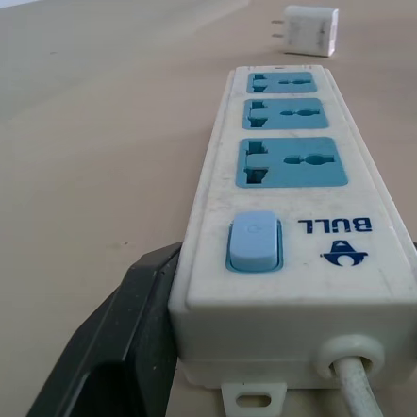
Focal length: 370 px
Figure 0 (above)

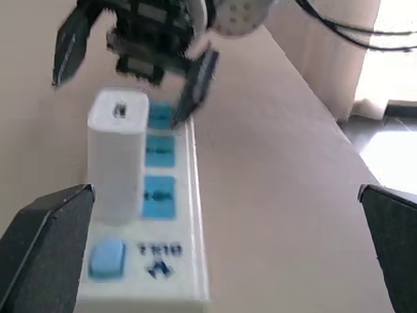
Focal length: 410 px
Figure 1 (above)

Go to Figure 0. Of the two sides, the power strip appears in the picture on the right.
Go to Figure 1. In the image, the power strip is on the left.
